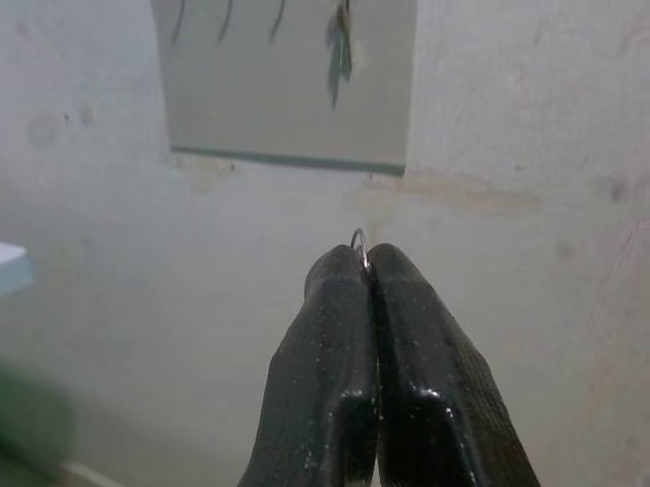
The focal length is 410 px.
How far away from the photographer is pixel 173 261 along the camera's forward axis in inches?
23.02

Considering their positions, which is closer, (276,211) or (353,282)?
(353,282)

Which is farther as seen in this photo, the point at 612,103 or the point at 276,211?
the point at 276,211

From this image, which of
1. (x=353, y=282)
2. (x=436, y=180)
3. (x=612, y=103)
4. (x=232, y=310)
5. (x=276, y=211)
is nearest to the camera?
(x=353, y=282)

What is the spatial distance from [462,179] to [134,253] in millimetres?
475

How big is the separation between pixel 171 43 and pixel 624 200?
478 mm

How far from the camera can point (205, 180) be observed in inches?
20.11

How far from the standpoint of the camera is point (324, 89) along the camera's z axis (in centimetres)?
40.6

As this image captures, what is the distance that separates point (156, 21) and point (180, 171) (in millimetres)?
171

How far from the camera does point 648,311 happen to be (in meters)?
0.364

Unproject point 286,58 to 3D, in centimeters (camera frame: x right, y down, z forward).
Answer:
(-3.7, -18.3, 41.0)

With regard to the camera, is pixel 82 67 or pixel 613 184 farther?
pixel 82 67

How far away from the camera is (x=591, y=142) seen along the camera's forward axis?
338mm

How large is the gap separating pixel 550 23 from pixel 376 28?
5.54 inches

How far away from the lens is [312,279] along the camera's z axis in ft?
0.283

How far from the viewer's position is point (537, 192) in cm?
36.6

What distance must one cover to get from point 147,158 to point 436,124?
1.213 ft

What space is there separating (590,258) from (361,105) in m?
0.252

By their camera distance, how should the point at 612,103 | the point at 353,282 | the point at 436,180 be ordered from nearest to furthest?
1. the point at 353,282
2. the point at 612,103
3. the point at 436,180

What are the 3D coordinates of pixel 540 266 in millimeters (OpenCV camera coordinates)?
(204, 23, 387)

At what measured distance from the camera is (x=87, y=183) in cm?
60.3

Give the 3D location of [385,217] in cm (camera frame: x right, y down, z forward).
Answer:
(6.4, -2.5, 43.0)

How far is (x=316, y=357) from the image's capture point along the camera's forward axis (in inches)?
2.41
